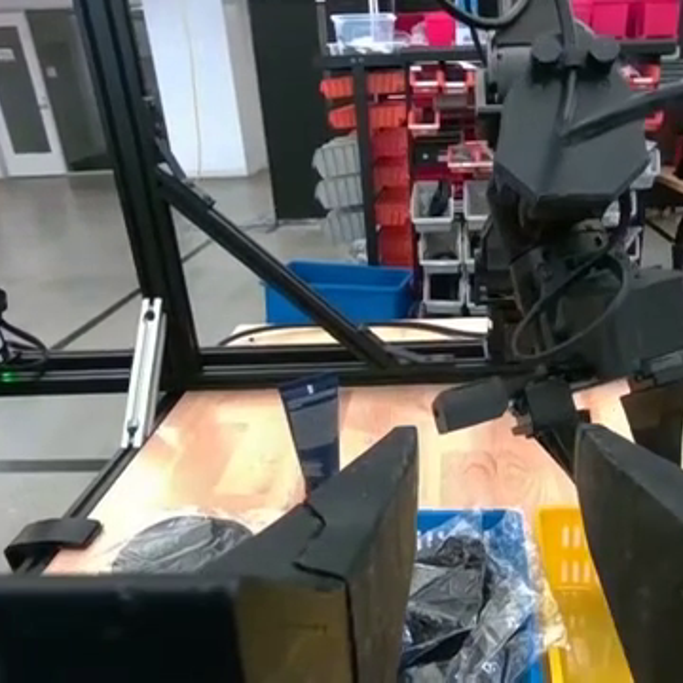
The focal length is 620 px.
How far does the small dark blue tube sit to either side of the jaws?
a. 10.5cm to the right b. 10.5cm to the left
b
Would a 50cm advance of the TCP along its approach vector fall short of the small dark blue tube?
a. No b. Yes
a
